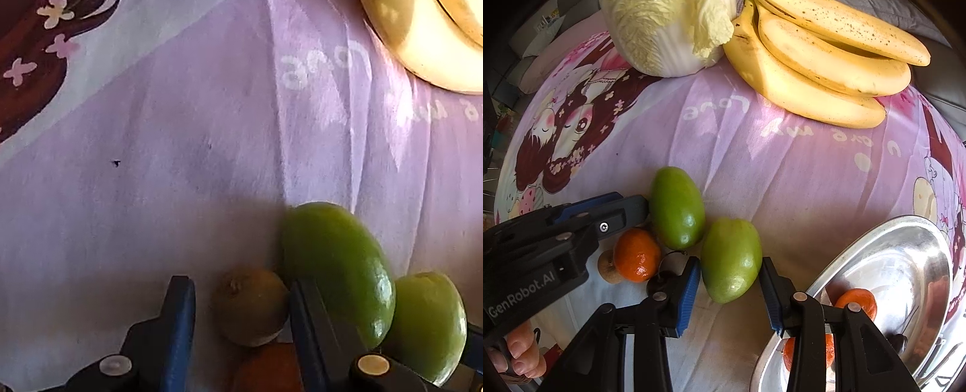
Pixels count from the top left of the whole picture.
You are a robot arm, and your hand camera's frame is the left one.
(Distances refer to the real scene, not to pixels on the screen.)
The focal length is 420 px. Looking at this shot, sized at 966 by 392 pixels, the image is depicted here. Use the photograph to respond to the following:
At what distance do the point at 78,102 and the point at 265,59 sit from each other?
0.234ft

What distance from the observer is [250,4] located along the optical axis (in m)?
0.155

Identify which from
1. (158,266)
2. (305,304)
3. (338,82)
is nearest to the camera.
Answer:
(305,304)

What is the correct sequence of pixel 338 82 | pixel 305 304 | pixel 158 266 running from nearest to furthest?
pixel 305 304
pixel 158 266
pixel 338 82

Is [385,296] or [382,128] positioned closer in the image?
[385,296]

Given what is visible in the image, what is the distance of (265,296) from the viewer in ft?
0.402

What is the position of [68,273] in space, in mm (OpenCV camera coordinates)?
(-52, 24, 115)

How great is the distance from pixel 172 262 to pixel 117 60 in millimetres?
70

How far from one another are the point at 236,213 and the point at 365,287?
4.9 cm

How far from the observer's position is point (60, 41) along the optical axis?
0.404ft

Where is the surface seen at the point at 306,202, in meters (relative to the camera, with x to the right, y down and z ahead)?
(0.022, 0.002, 0.141)

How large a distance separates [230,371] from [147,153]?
0.254 ft

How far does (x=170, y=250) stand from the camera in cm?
12.9

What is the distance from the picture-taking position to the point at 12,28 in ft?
0.382

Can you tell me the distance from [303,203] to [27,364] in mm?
109

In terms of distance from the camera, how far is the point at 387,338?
0.144 m

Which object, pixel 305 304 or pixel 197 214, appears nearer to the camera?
pixel 305 304

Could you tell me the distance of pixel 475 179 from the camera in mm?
198

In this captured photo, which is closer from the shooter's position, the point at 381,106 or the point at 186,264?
the point at 186,264

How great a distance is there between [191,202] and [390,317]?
78mm

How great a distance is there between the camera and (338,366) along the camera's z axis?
8.1cm

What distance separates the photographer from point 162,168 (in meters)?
0.131

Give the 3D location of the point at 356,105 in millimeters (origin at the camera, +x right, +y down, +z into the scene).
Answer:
(49, -39, 168)
